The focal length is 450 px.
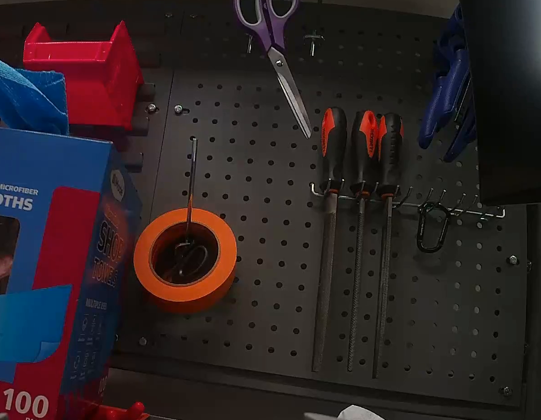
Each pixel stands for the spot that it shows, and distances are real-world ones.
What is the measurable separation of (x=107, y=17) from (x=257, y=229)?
382 millimetres

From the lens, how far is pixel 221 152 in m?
0.574

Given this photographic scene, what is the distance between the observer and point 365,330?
1.633 ft

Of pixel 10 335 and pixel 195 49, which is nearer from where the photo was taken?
pixel 10 335

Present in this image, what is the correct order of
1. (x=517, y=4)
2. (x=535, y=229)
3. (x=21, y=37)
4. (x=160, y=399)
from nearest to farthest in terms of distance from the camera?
(x=517, y=4)
(x=160, y=399)
(x=535, y=229)
(x=21, y=37)

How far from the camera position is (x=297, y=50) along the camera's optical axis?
2.061 ft

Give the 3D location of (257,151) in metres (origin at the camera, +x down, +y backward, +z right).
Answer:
(-0.074, -0.576, -0.014)

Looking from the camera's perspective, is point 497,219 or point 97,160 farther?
point 497,219

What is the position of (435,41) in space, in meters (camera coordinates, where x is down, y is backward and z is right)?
(-0.228, -0.648, 0.223)

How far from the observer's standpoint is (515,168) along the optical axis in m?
0.367

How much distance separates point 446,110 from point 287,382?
0.326 m

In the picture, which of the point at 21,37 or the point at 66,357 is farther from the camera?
the point at 21,37

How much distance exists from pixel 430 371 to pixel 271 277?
20.6cm

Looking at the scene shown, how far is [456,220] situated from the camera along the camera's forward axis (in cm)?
55.8

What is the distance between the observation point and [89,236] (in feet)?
1.041

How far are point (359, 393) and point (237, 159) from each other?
1.019 ft

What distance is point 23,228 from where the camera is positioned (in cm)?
31.0

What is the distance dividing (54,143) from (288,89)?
266 mm

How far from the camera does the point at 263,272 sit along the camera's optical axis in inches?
20.73

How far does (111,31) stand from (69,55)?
0.197 metres

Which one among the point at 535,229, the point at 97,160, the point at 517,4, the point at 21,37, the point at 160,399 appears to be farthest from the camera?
the point at 21,37

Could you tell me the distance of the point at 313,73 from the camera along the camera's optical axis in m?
0.618

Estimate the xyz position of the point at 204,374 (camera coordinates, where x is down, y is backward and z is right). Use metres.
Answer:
(0.185, -0.485, -0.069)
